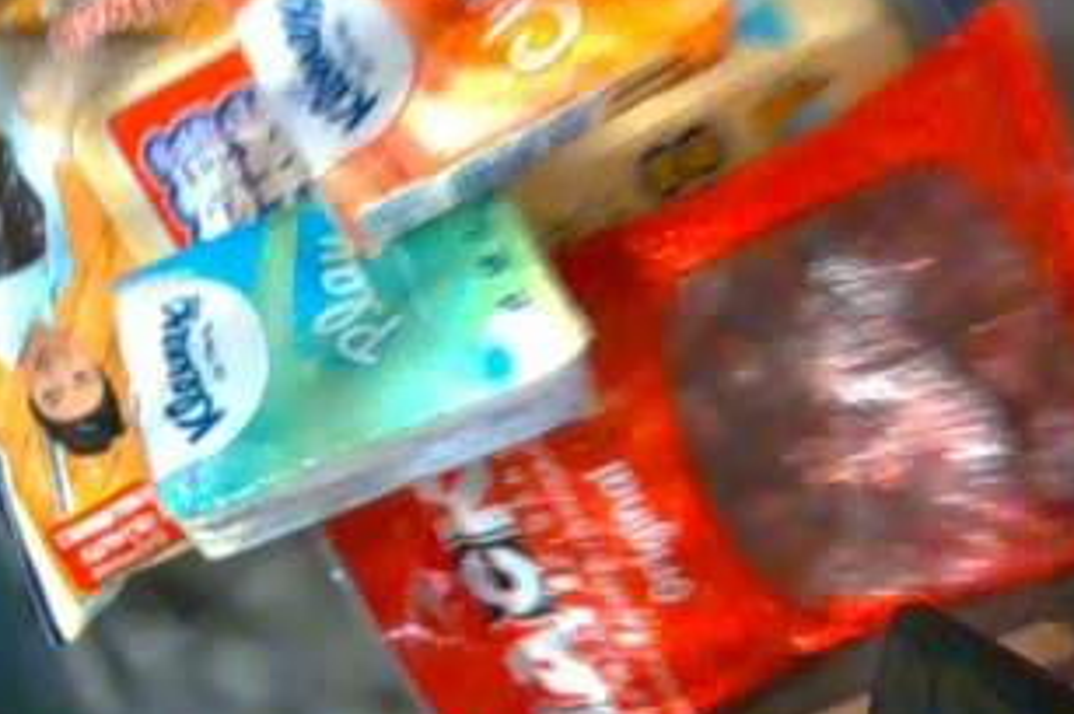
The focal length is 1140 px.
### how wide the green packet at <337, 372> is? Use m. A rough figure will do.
0.05 m

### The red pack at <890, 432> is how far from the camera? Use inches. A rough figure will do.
Roughly 8 in.

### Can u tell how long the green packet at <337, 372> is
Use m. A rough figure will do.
Roughly 0.07 m at its longest.

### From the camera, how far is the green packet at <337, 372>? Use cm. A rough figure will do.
The green packet at <337, 372> sits about 19 cm away.

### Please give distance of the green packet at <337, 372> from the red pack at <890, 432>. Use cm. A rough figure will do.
Around 11 cm, point to point.

